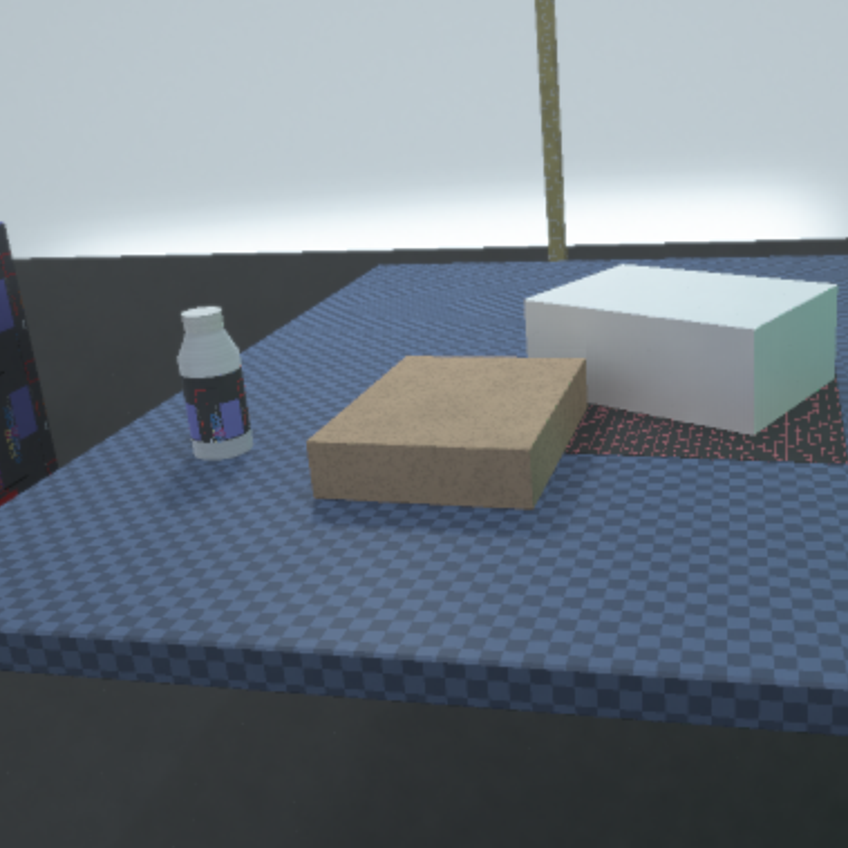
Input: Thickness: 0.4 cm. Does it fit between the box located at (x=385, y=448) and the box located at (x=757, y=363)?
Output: yes
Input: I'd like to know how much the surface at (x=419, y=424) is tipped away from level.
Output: approx. 0 deg
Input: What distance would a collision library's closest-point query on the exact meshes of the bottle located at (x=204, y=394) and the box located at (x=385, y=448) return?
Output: approx. 9.6 cm
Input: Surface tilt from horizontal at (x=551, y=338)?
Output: approx. 90 deg
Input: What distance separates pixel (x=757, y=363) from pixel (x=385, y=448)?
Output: approx. 28.7 cm
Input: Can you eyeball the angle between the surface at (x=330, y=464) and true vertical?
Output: approx. 0 deg
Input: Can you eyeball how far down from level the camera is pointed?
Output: approx. 20 deg
